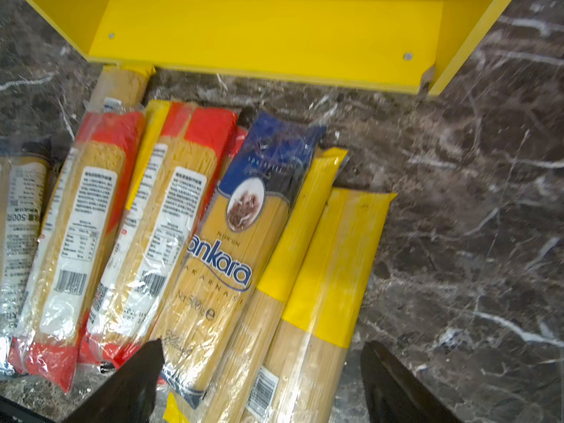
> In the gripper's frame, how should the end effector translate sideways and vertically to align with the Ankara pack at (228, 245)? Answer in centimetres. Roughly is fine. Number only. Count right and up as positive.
[-3, -5]
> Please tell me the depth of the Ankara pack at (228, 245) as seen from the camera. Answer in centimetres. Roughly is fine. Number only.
24
